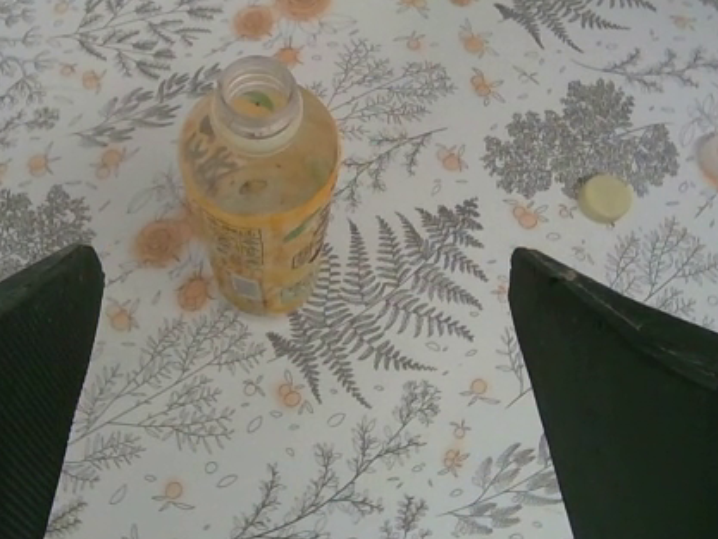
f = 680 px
How far must the end effector move forward until its tips are level with the yellowish cap seen at column 603, row 197 in inches?
Around 7.1 inches to go.
how far is the amber-yellow bottle seen at column 259, row 138 in front of gripper along the direction its pointing
Measure in inches.
2.8 inches in the pointing direction.
Side offset from my fingertips to the amber-yellow bottle seen at column 259, row 138 in inches?
Around 0.6 inches left.
Is the yellowish cap seen at column 603, row 197 on the left or right of the gripper as seen in the photo?
For the yellowish cap seen at column 603, row 197, it's right.
